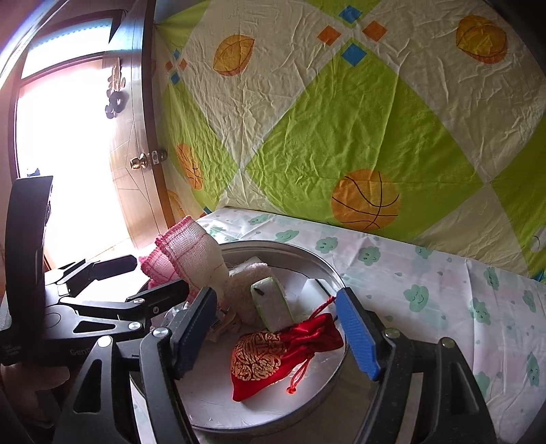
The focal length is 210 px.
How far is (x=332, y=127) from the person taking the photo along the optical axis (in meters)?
0.350

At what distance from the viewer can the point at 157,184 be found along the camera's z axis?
0.721 m

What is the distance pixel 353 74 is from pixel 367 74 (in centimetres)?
2.6

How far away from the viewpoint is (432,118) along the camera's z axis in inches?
9.27

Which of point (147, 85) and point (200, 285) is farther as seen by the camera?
point (147, 85)

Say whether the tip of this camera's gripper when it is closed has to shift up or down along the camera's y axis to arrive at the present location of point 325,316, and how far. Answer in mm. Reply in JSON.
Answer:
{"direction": "down", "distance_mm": 33}

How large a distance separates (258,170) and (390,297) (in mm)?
404

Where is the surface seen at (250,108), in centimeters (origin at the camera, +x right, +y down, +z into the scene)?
(-5.7, -29.5, 42.4)

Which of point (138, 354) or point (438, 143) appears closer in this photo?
point (138, 354)

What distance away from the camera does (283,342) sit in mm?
170

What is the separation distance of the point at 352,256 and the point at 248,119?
15.13 inches

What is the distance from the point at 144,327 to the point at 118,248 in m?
2.773

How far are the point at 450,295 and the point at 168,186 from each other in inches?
37.45

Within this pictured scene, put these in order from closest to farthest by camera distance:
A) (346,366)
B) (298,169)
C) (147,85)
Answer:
(346,366), (298,169), (147,85)

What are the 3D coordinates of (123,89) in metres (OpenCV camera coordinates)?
(-0.728, -0.695, 0.613)

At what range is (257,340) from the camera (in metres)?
0.182

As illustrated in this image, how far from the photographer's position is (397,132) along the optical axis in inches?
11.27

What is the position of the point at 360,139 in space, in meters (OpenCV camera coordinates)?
(0.156, -0.174, 0.333)

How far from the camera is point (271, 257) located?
0.333 m

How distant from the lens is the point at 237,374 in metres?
0.168

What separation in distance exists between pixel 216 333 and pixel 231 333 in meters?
0.024

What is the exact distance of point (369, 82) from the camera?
0.268 metres

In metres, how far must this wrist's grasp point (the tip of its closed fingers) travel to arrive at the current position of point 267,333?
0.079

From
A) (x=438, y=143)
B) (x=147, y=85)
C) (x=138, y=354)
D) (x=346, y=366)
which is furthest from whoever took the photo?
(x=147, y=85)

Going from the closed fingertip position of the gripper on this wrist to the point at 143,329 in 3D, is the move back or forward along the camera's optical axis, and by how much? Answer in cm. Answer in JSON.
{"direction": "back", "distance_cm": 4.5}

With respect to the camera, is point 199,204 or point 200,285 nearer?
point 200,285

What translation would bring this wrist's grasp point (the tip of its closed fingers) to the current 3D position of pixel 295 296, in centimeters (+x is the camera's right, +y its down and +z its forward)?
(2.7, 5.1, 16.2)
